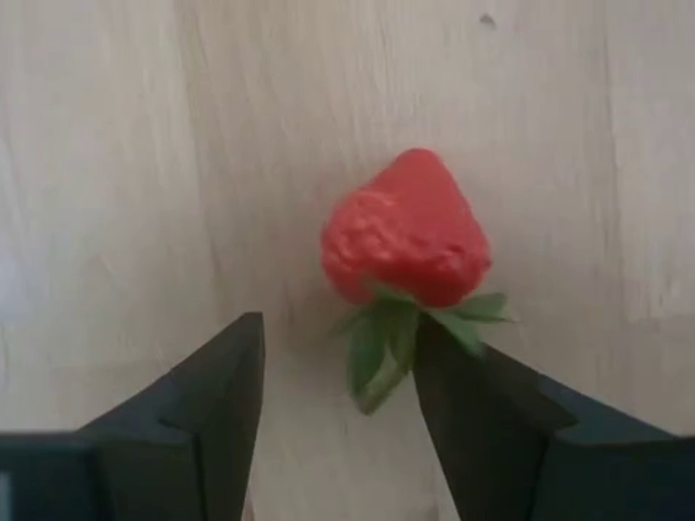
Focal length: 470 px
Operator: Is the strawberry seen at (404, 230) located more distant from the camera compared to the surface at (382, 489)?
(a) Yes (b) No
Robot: b
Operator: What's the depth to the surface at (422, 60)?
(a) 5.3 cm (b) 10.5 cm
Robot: b
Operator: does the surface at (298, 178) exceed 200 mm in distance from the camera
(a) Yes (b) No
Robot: b
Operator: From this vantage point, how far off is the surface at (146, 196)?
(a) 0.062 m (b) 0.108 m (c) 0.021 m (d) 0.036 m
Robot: b
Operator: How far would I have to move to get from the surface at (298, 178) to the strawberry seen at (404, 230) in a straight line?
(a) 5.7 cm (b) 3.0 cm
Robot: b
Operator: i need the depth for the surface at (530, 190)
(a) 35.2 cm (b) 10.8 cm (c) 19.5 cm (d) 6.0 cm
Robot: b
